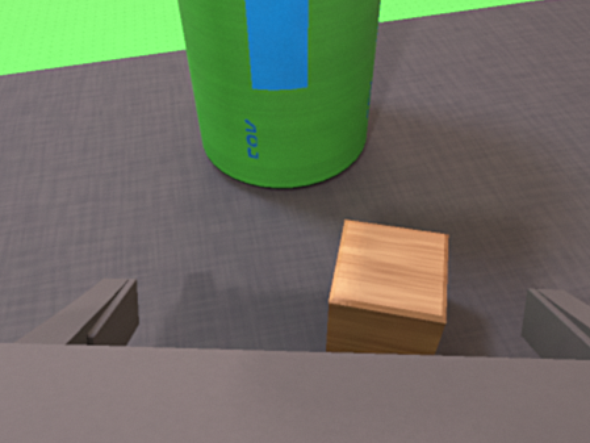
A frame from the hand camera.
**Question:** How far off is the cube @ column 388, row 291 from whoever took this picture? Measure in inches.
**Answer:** 5.4

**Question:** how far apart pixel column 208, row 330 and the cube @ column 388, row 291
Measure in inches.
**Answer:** 2.3

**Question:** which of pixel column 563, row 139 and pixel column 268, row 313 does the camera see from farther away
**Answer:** pixel column 563, row 139

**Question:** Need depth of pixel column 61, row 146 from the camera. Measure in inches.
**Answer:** 8.7

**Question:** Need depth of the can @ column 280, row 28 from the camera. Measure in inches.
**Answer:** 5.9

